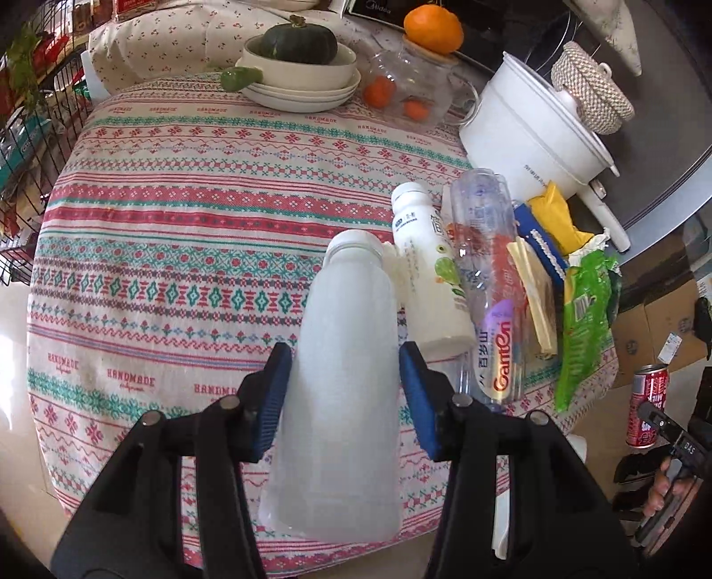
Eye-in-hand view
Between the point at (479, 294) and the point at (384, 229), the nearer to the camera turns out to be the point at (479, 294).
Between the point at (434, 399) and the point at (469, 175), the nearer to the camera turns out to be the point at (434, 399).
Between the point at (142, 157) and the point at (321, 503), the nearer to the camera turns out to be the point at (321, 503).
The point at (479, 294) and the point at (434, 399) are 6in apart.
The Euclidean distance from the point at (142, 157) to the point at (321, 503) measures 13in.
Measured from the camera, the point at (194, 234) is 8in away.
